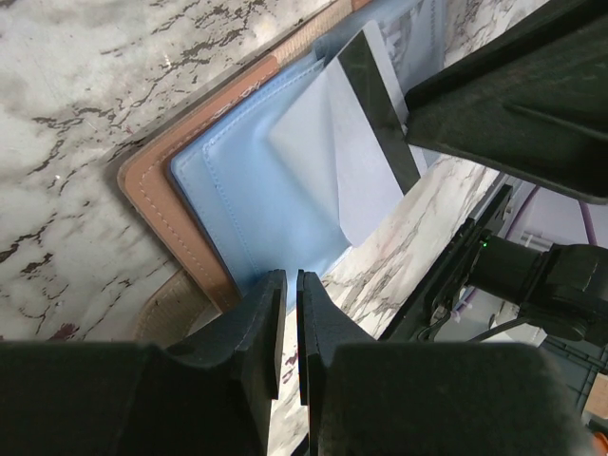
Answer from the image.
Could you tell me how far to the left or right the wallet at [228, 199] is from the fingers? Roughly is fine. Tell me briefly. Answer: 16 mm left, more or less.
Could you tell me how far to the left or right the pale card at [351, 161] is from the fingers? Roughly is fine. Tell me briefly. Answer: 25 mm right, more or less.
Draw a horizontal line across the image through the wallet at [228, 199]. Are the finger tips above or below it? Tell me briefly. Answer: In the image, the finger tips are below the wallet at [228, 199].
